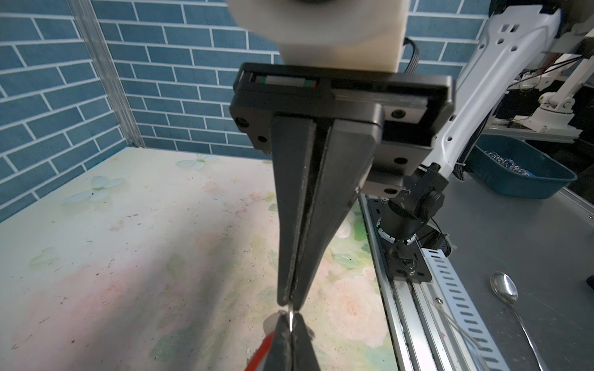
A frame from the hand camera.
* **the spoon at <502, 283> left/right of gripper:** right
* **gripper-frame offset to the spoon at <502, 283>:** 336 mm right / 172 mm down / 174 mm forward
